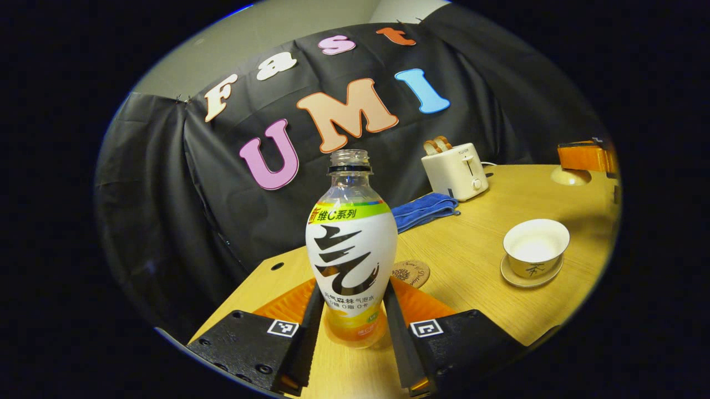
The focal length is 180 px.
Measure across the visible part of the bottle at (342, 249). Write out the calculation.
Actual size ≈ 5.3 cm
Endpoints: (307, 249), (396, 249)
Apparent size = 396 − 307 = 89 px
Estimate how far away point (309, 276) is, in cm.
40.1
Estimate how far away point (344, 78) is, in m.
0.606
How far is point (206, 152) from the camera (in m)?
0.616
